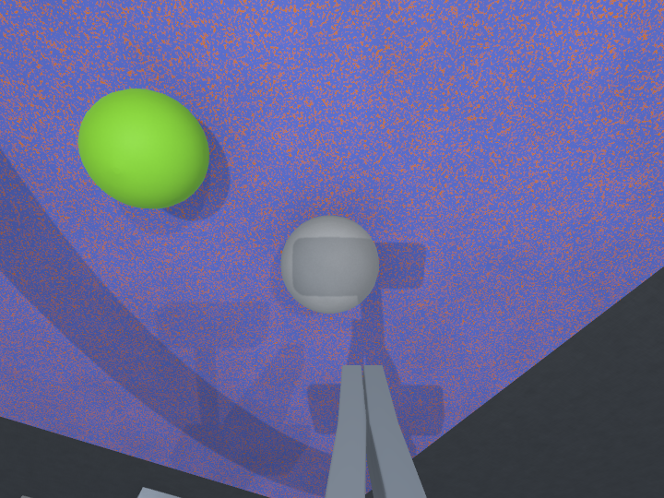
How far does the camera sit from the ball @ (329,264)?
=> Roughly 17.8 cm.
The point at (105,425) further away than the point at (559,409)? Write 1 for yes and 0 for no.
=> 0
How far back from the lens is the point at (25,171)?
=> Roughly 21.4 cm.
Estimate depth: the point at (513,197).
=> Roughly 21.0 cm.
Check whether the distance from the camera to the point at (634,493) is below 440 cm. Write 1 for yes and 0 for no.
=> 1
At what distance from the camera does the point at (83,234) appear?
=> Roughly 23.6 cm.
